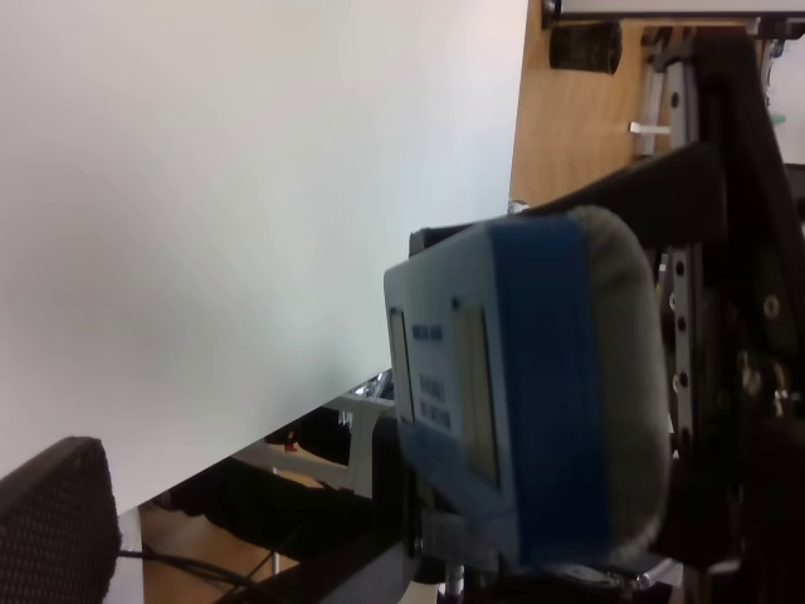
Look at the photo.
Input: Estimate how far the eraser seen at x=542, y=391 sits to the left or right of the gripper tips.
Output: My estimate is 0.6 in to the right.
